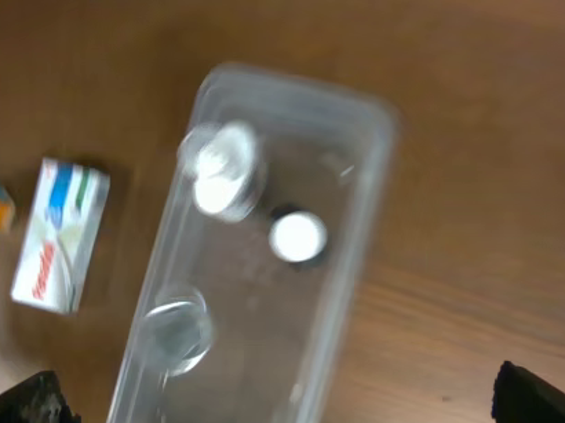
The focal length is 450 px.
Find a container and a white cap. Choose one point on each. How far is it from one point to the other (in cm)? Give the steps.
Container: pixel (356, 228), depth ≈ 38.8 cm
White cap: pixel (298, 234), depth ≈ 27.3 cm
Difference across the image ≈ 6.0 cm
Depth difference = 38.8 - 27.3 = 11.5 cm
Distance = √(difference across the image² + depth difference²) = √(6.0² + 11.5²) = 13.0 cm
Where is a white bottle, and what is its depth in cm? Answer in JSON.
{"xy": [218, 179], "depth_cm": 29.2}
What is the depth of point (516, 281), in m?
0.374
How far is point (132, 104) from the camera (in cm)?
41.0
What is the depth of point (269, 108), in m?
0.305
